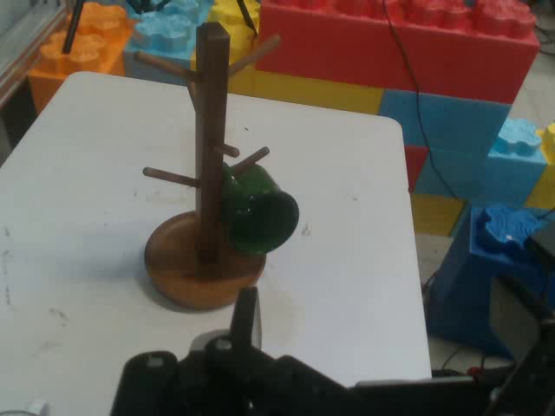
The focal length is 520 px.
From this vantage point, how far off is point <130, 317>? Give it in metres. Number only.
0.599

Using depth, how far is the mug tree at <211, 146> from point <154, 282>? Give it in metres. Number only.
0.197

